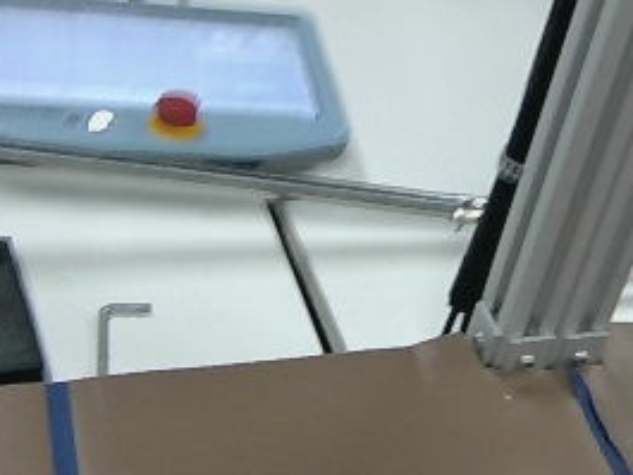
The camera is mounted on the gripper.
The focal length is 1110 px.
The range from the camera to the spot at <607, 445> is 536 mm.
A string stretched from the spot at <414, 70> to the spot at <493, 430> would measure 496 mm.
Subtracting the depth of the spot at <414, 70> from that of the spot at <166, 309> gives -296 mm.
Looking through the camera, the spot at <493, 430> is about 532 mm away.
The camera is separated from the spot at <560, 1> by 470 mm.
